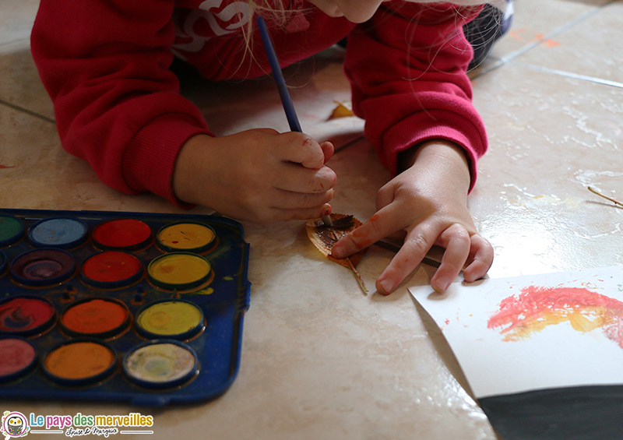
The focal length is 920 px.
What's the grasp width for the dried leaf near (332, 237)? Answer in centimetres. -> about 3.0 cm
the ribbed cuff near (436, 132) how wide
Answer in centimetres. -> about 7.1 cm
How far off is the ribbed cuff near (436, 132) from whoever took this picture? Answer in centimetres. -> about 61.2 cm
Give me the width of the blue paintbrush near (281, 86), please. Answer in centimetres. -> about 0.5 cm
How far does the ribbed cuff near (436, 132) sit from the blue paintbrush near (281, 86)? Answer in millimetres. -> about 115 mm
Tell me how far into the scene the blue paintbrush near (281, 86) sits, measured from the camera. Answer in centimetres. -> about 56.5 cm
